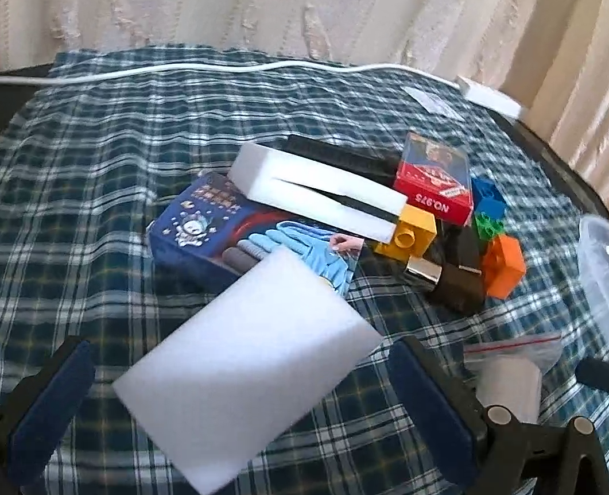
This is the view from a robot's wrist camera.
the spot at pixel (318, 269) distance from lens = 16.8 centimetres
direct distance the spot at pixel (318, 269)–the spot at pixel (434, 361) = 8.4 centimetres
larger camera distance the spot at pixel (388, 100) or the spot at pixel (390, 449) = the spot at pixel (388, 100)
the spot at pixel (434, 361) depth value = 9.4 centimetres
